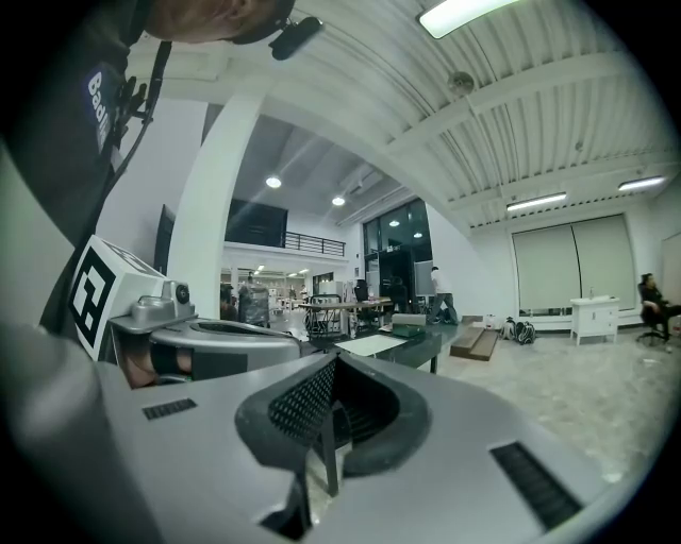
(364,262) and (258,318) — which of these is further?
(364,262)

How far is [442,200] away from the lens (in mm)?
2498

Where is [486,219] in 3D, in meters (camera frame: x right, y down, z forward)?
(3.784, -1.426, 3.185)

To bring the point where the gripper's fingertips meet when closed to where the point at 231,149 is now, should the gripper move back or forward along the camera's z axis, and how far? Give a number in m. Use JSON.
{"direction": "forward", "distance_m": 0.506}

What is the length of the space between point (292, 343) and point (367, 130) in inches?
81.49

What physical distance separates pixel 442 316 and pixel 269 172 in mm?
7020

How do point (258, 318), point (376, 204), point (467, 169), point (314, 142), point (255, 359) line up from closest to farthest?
point (255, 359) → point (467, 169) → point (258, 318) → point (314, 142) → point (376, 204)

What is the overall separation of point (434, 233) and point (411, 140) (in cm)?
406.8

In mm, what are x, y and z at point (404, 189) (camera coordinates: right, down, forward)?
(2353, -3098, 5239)

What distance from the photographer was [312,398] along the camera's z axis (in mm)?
76

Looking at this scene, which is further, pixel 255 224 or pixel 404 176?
pixel 255 224

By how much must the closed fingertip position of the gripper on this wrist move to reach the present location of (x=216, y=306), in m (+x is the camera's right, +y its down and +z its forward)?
(-0.515, 0.083, 0.469)

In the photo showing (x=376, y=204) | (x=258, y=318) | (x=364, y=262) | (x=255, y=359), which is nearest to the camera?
(x=255, y=359)

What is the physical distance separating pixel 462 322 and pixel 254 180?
8.093 metres

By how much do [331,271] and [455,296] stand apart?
5104 mm

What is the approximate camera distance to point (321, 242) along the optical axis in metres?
7.183

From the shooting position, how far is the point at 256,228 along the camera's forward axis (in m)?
5.649

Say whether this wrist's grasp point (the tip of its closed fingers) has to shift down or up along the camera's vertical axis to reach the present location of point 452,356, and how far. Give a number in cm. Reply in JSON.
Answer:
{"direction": "down", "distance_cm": 139.9}

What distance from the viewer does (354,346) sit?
0.904 metres

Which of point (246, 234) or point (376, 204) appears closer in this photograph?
point (246, 234)

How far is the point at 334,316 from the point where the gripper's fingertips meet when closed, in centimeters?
271.3

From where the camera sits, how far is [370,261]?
23.299 ft

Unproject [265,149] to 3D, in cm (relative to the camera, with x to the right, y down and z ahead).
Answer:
(-214.3, -359.7, 368.0)

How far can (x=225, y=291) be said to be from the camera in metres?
2.578

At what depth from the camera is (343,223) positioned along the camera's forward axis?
25.169ft

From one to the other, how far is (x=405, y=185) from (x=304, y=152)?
3.611m

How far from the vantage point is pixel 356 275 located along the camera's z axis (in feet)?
24.124
